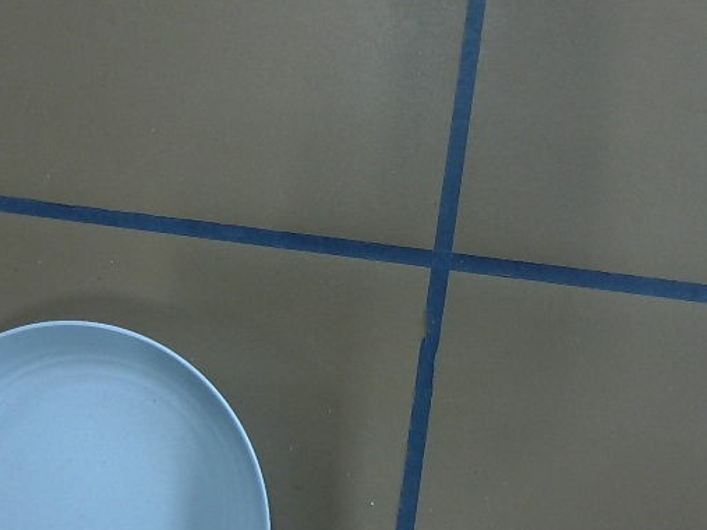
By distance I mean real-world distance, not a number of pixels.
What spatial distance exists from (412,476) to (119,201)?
0.776 ft

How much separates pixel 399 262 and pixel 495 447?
4.58 inches

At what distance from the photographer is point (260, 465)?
1.211 feet

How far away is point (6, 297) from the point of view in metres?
0.387

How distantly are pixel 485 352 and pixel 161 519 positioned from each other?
0.210m

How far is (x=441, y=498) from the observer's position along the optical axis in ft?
1.182

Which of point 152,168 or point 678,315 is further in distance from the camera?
point 152,168

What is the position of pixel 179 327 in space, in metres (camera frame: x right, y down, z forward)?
(-0.103, 0.037, 0.379)

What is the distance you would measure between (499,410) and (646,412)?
7.9 cm

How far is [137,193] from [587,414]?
29.0 centimetres

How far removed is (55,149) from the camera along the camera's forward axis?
39.2 centimetres

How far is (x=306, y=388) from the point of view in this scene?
0.371 metres

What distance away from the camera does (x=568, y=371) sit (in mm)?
362

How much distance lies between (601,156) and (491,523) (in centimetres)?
21.5

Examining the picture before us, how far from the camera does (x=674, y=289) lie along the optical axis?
14.23 inches

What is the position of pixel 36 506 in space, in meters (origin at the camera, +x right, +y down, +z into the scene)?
(-0.186, 0.142, 0.369)

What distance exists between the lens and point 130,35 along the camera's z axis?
39.5cm

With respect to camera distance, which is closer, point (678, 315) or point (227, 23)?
point (678, 315)

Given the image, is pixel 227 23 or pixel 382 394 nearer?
pixel 382 394

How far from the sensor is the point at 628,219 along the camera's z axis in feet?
1.202

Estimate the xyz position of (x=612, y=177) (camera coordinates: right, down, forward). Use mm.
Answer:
(146, -49, 369)
